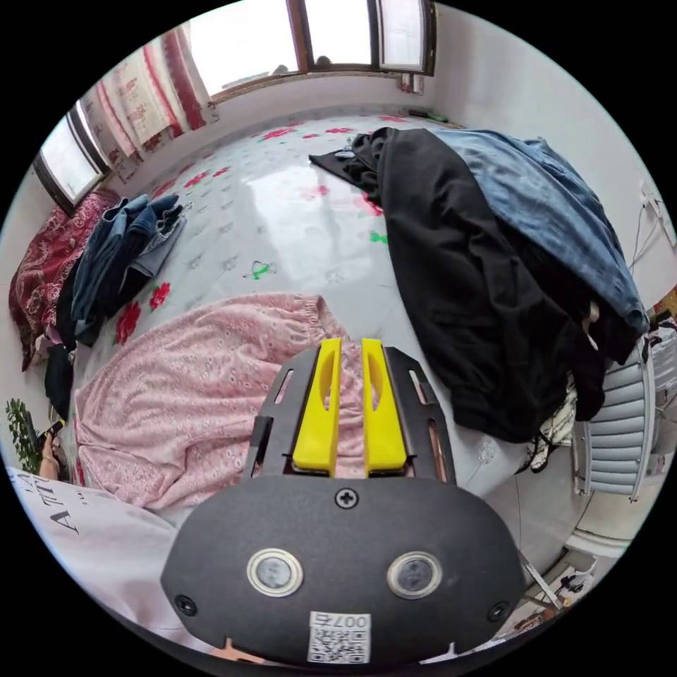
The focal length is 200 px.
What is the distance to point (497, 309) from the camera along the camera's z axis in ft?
0.66

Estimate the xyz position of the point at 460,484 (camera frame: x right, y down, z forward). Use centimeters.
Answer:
(17.3, 19.9, 21.2)

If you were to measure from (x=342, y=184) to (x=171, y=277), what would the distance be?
520 millimetres

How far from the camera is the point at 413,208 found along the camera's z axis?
30.9 centimetres

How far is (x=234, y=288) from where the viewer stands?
0.35 m

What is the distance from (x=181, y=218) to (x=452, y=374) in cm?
82.5

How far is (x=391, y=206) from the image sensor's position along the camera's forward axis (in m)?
0.33

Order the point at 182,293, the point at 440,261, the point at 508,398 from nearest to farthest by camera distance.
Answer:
the point at 508,398, the point at 440,261, the point at 182,293

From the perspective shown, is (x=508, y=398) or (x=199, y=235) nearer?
(x=508, y=398)

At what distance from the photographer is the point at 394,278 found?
323 mm

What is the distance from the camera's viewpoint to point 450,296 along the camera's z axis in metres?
0.27

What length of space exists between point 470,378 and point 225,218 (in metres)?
0.67

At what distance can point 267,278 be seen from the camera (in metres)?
0.34

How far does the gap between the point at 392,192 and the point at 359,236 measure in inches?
4.82

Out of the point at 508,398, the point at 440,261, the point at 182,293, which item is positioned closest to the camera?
the point at 508,398

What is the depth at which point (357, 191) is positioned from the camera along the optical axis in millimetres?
421

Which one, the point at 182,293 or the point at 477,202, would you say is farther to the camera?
the point at 182,293

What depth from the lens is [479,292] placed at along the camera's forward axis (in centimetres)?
23.8

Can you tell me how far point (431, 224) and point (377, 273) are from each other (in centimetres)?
13.7

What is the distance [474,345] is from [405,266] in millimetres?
168

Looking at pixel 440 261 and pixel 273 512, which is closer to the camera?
pixel 273 512

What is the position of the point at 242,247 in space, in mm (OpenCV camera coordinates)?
(-219, -217, 383)

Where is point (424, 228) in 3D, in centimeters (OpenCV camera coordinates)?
(14.9, -20.6, 29.7)
